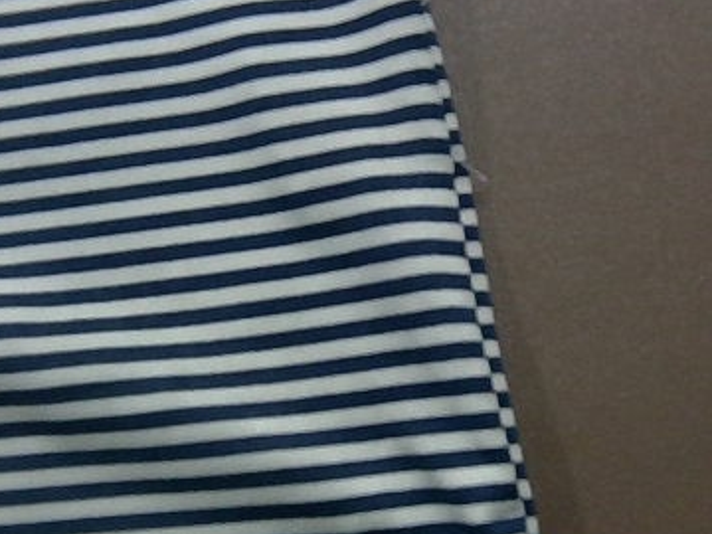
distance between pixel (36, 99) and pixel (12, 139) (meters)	0.010
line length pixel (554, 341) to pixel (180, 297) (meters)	0.072
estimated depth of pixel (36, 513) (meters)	0.171
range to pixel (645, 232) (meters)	0.172
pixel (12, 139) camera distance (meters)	0.190
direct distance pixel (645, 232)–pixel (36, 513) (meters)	0.126
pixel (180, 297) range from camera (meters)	0.178
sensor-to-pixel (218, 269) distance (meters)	0.179
